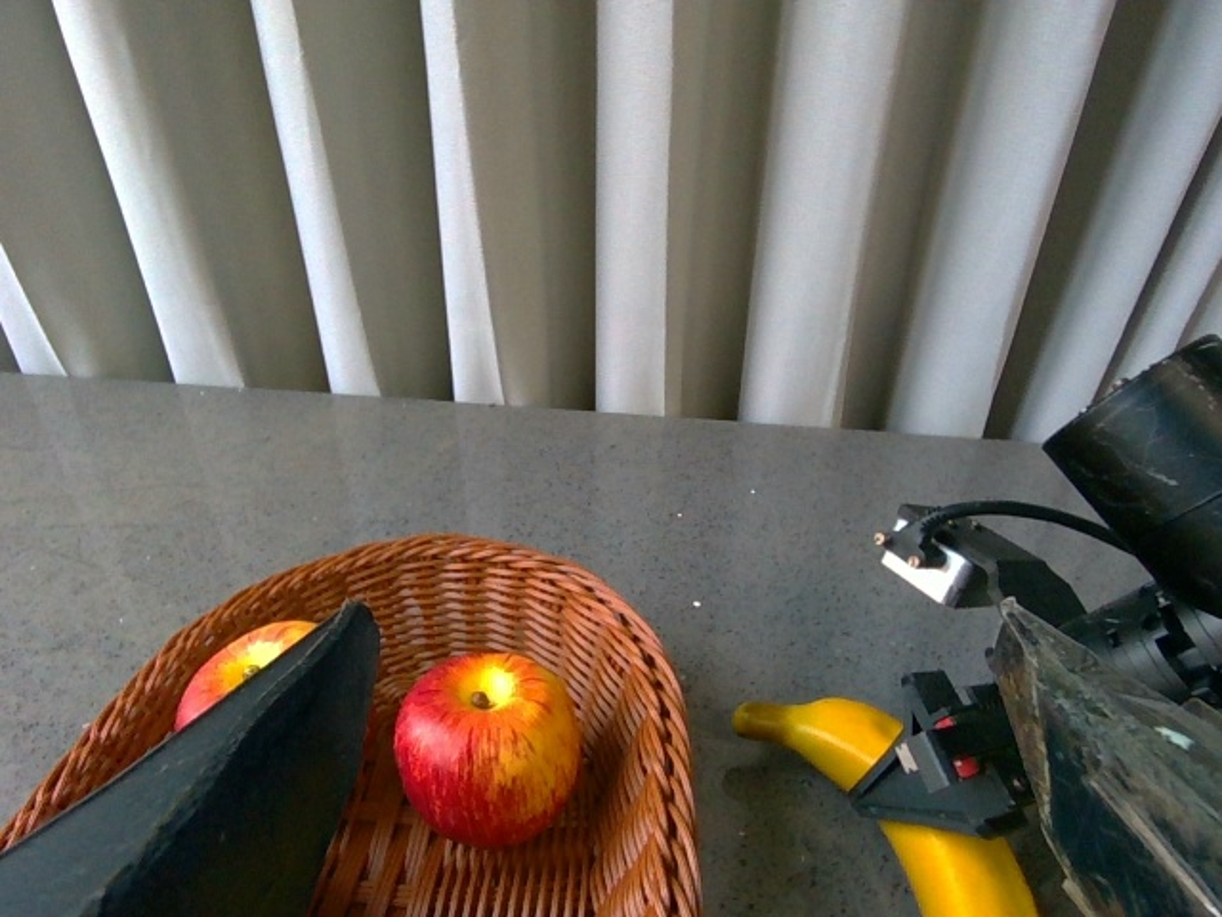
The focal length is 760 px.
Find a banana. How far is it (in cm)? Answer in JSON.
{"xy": [961, 877], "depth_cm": 27.7}
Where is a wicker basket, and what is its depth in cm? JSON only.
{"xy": [443, 593], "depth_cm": 40.4}
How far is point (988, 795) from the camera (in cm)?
25.1
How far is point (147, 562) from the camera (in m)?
0.511
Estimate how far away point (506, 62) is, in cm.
53.1
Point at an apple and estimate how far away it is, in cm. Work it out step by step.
Pixel: (485, 725)
Opposite edges: (486, 654), (486, 847)
Size in pixels = 847 − 654 = 193 px
Actual size ≈ 7.3 cm
Depth = focal length × actual size / size in pixels = 760 × 7.3 / 193 = 28.7 cm
